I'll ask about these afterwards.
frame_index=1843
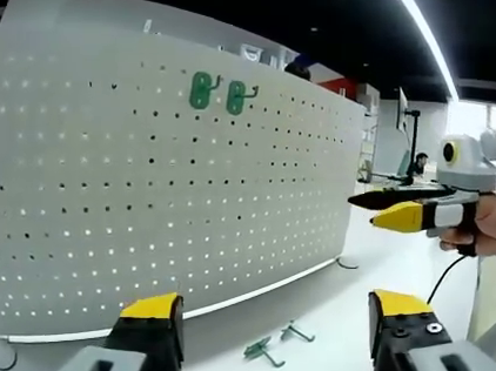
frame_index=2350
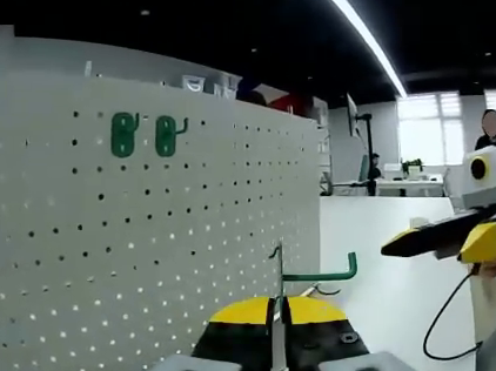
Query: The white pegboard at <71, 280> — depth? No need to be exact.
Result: About 0.18 m.
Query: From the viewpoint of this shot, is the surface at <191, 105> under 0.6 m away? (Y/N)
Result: Y.
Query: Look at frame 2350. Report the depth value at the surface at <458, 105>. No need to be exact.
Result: About 3.95 m.
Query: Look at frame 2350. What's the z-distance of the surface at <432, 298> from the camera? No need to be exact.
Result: About 0.36 m.
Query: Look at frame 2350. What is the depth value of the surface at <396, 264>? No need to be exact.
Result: About 0.56 m.
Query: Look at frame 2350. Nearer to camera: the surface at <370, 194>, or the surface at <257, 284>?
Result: The surface at <257, 284>.
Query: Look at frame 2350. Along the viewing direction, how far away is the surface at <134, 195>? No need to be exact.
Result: About 0.24 m.
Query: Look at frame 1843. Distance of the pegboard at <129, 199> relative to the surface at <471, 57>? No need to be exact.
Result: About 4.64 m.
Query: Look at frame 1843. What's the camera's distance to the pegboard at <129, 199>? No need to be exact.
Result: About 0.25 m.
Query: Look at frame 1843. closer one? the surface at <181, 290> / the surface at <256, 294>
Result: The surface at <181, 290>.
